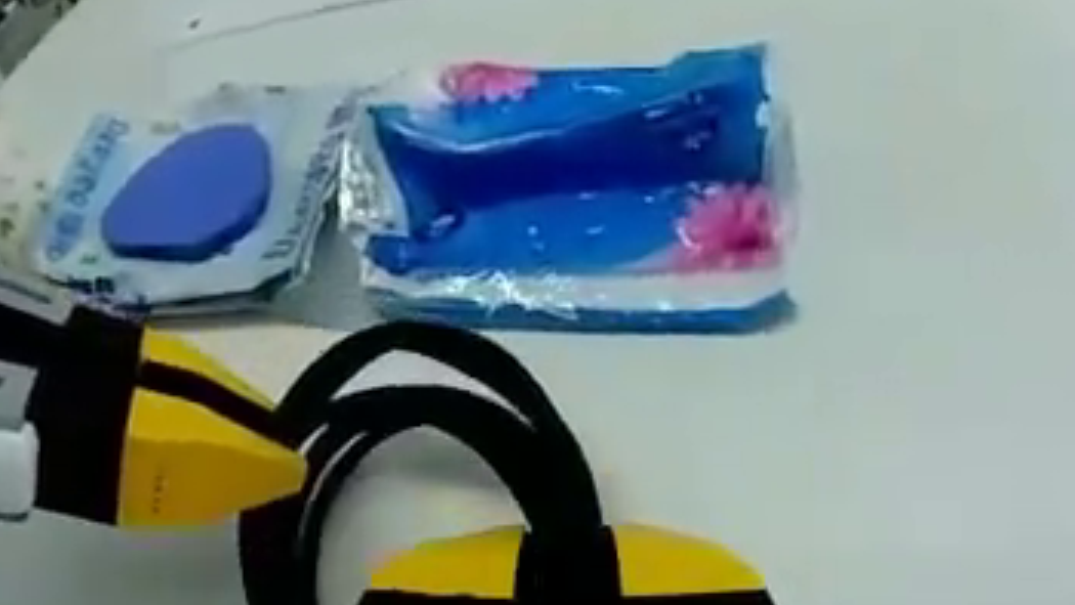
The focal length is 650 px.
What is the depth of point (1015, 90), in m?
0.19
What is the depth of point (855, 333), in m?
0.15
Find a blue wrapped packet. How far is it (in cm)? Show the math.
Location: (566, 182)
Opposite edges: (342, 212), (790, 184)
Size in pixels = √((790 − 342)² + (212 − 184)²) = 449 px
True size ≈ 13.5 cm
Depth = focal length × true size ÷ size in pixels = 650 × 13.5 ÷ 449 = 19.5 cm
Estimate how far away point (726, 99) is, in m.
0.17
